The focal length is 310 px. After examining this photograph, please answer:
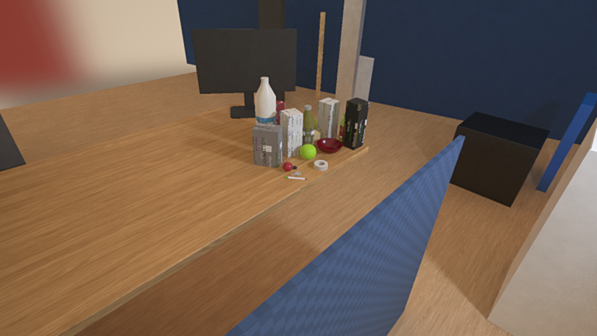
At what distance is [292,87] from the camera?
171.5 cm

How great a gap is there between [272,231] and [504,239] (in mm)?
1657

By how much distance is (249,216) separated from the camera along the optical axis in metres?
1.001

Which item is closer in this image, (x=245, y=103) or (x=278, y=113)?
(x=278, y=113)

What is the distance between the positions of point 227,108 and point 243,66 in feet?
0.951

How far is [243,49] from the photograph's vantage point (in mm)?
1565

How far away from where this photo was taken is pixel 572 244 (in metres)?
1.261

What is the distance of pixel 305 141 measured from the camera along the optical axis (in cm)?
132.6

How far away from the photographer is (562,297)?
4.474 feet

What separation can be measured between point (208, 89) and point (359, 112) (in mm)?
831

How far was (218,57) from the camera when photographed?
1.563 m

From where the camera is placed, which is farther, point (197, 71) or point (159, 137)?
point (197, 71)

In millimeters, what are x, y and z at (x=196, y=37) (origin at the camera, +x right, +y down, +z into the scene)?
(-498, -634, 1498)

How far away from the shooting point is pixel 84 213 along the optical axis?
988mm

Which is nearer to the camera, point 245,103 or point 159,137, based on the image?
point 159,137

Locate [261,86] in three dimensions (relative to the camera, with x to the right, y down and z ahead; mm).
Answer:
(-151, -333, 1256)

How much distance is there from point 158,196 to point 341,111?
2050mm
